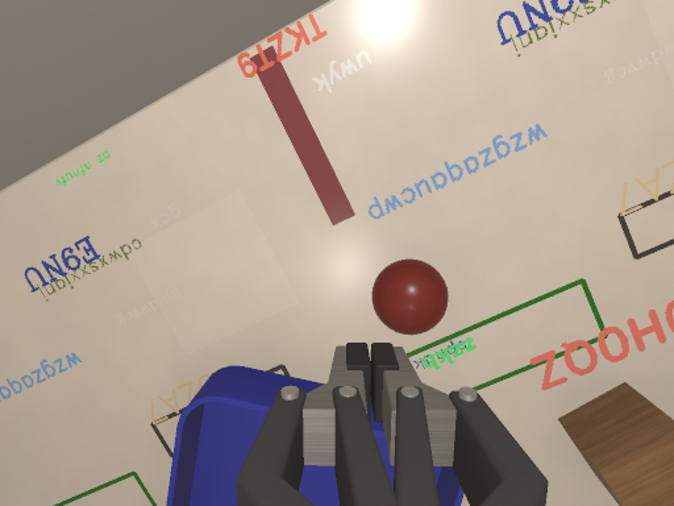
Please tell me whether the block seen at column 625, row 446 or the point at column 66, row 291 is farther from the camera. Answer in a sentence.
As for the block seen at column 625, row 446 and the point at column 66, row 291, the farther away is the point at column 66, row 291.
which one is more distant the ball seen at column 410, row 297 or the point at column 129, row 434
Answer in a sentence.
Between the ball seen at column 410, row 297 and the point at column 129, row 434, the greater distance from the camera belongs to the point at column 129, row 434.
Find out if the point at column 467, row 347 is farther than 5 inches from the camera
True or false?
true
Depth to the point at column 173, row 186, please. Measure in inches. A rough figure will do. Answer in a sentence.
Looking through the camera, the point at column 173, row 186 is about 10 inches away.
